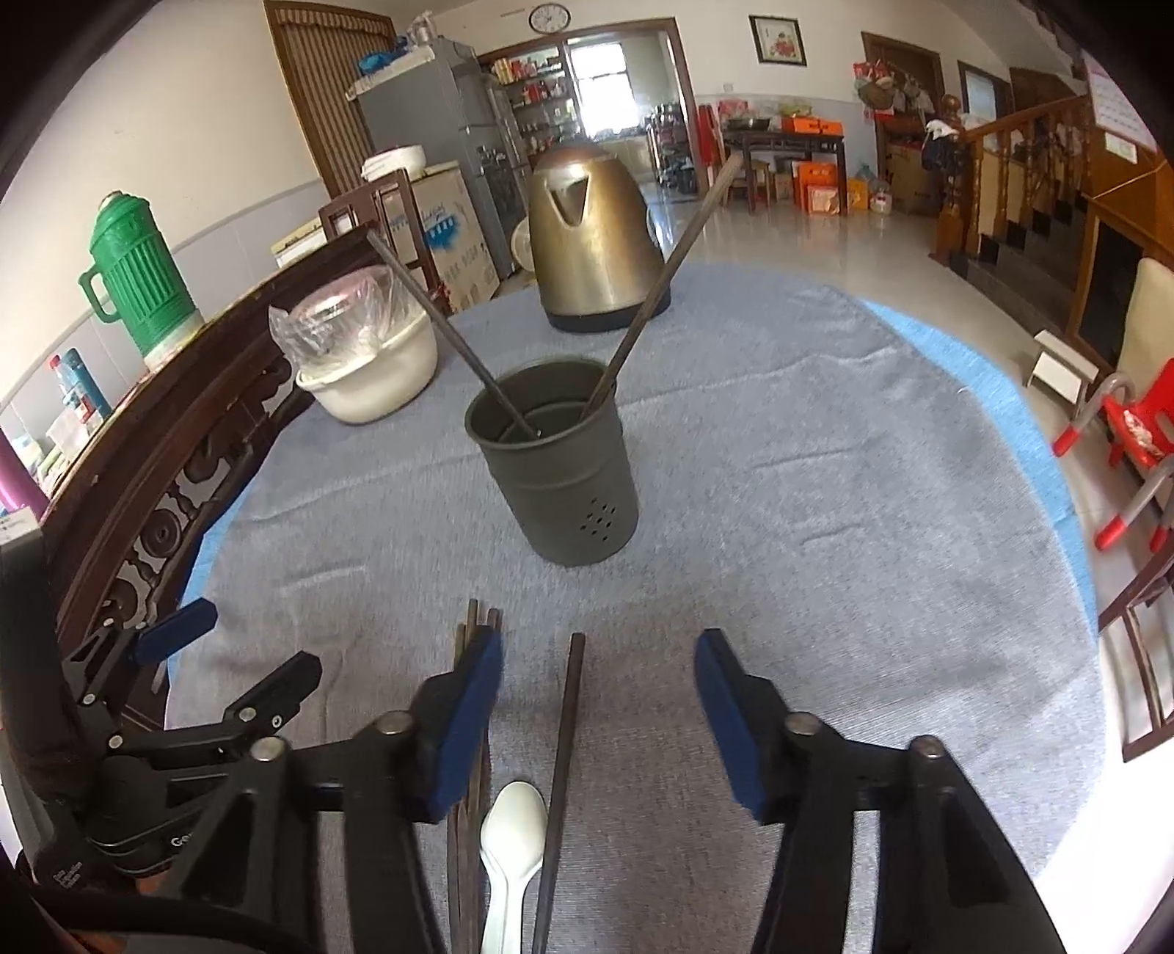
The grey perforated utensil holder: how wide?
6.9cm.
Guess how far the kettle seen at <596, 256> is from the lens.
40.7cm.
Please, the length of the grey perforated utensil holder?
12.1cm.
